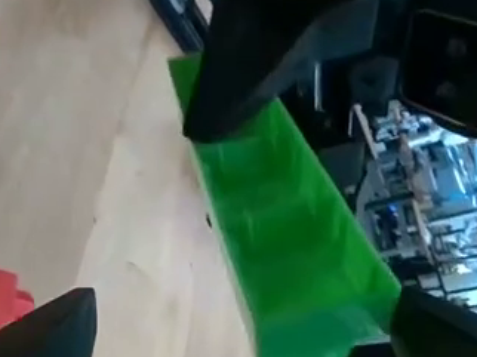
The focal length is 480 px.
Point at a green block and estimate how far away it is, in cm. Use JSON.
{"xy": [317, 285], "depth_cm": 10.5}
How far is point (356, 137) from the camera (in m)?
0.21
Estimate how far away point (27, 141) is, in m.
0.30
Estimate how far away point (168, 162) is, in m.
0.47
